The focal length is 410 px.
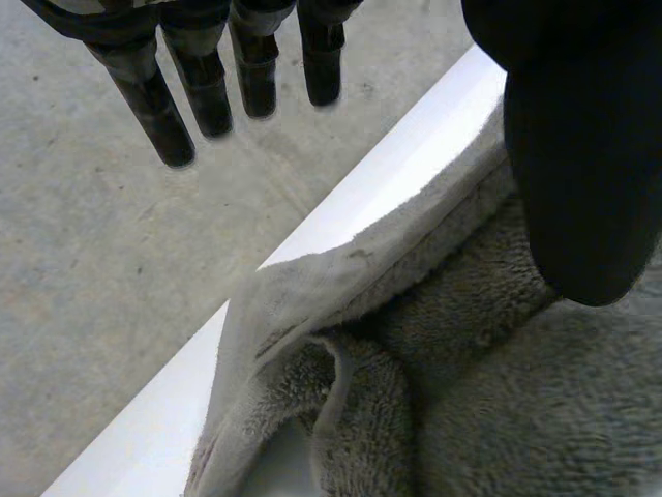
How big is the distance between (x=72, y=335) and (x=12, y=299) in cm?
6.8

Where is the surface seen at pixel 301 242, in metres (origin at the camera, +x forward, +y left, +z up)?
(0.480, 0.036, 0.011)

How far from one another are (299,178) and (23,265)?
33.7 centimetres

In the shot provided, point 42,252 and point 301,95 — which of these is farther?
point 301,95

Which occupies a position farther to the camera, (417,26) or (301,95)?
(417,26)

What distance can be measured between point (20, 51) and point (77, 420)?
39.9cm

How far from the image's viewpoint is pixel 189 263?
0.50m

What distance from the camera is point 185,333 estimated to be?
19.51 inches

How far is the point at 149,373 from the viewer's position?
47.5 cm

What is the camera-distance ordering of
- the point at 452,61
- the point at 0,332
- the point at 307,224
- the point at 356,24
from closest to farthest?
the point at 0,332 < the point at 307,224 < the point at 356,24 < the point at 452,61

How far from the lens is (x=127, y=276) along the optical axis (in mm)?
468

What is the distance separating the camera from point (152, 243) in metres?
0.48

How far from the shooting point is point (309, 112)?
583mm

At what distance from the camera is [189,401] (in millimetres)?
335

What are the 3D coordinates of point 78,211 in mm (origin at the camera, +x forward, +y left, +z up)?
(445, 281, 44)

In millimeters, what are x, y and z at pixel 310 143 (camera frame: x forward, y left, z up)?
(583, 30, 156)

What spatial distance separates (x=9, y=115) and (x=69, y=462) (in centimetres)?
37.4

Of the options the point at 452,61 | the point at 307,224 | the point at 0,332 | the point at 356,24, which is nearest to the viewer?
the point at 0,332

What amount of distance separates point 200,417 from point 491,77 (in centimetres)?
46.1

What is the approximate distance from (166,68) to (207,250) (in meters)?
0.23

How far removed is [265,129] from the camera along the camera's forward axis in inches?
21.69

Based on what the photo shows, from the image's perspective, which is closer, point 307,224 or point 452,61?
point 307,224

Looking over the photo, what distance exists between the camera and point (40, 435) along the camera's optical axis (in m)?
0.43
